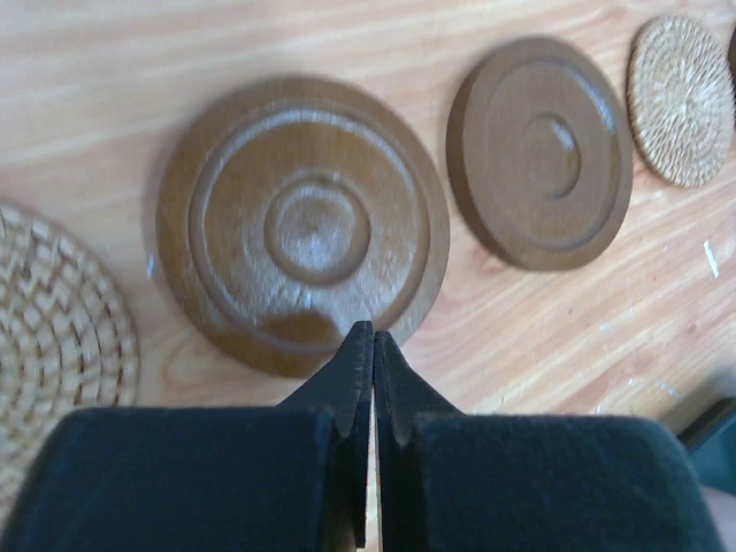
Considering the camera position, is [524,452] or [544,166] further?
[544,166]

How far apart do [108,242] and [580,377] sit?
0.738 feet

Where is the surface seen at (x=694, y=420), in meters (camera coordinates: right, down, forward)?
(0.203, 0.089, 0.282)

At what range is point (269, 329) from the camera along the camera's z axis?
157mm

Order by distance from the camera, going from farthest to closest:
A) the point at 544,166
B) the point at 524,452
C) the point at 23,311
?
1. the point at 544,166
2. the point at 23,311
3. the point at 524,452

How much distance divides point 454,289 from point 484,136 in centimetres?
6.8

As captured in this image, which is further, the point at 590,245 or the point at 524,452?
the point at 590,245

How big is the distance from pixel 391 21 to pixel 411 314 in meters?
0.121

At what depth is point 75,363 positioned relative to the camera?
0.447ft

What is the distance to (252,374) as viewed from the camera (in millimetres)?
163

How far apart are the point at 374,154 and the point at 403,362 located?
0.093 m

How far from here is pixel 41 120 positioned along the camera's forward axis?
0.134m

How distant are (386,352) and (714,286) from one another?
27.8 cm

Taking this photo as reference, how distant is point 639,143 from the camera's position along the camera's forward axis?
24.5 cm

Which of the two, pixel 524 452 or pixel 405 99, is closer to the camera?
pixel 524 452

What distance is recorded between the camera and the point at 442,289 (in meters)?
0.198

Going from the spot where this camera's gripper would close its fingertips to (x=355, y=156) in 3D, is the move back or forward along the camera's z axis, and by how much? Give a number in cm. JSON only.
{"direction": "forward", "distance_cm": 2.0}

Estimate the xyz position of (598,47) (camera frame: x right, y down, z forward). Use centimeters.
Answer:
(11.9, -12.3, 23.6)

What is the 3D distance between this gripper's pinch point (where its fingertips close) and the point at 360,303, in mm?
25

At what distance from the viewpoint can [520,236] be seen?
20.2 cm

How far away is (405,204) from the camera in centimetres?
17.8

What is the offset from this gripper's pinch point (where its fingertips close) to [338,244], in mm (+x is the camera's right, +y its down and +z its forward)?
(-13, -32, 20)

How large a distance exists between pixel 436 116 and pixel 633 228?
13.9 centimetres

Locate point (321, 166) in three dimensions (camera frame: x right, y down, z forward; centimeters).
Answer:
(-2.0, -4.2, 16.4)

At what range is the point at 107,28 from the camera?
0.462 feet

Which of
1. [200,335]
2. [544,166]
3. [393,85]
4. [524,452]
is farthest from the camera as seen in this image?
[544,166]

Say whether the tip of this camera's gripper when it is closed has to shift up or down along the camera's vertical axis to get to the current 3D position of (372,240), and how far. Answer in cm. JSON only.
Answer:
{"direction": "up", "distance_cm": 3.4}
